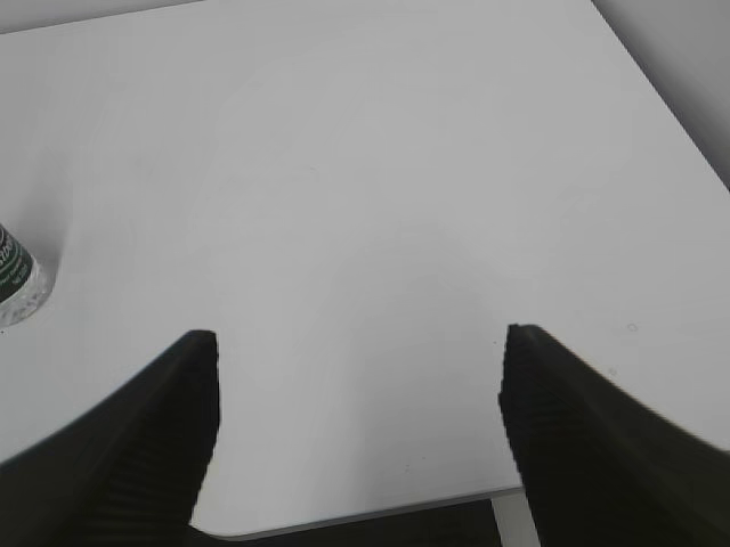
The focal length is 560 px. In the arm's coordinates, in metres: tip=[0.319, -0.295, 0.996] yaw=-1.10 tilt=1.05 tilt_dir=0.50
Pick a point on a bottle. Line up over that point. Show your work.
Bottle: pixel (24, 278)
Spot straight below the gripper: (374, 542)
Offset right in the picture ≈ -0.240 m
Offset up in the picture ≈ 0.170 m
Picture right, in the arm's axes = (cos(yaw), sin(yaw)) = (cos(-1.10), sin(-1.10)) = (0.454, -0.891)
Picture up, in the arm's axes = (-sin(yaw), cos(yaw)) = (0.891, 0.454)
Move = offset right × picture right + offset up × picture up = -0.240 × (0.454, -0.891) + 0.170 × (0.891, 0.454) = (0.043, 0.291) m
Goal = tip + move = (0.319, -0.295) + (0.043, 0.291) = (0.362, -0.004) m
Length of the move = √(0.043² + 0.291²) = 0.294 m
Lined up to begin with (within 0.02 m)? 0.294 ≥ 0.02, so no
